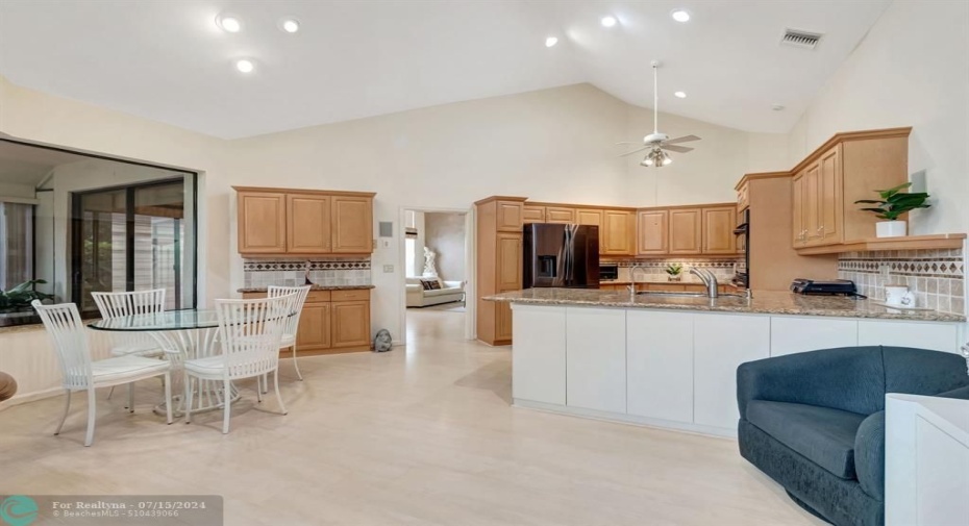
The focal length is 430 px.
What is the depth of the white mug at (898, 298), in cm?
270.7
